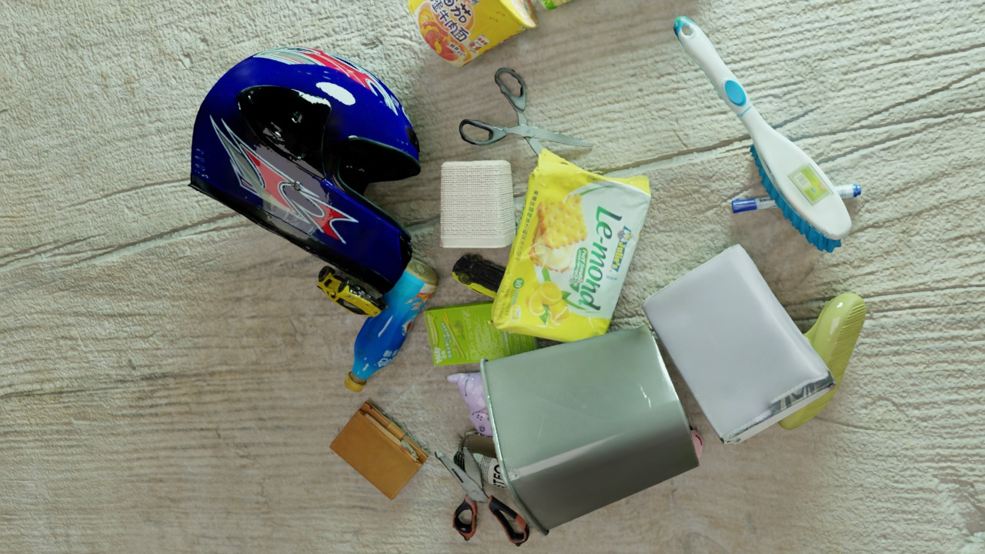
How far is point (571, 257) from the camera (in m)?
0.872
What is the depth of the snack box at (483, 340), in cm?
100.4
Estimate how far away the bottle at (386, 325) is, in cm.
102.2
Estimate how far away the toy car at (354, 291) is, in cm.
98.4
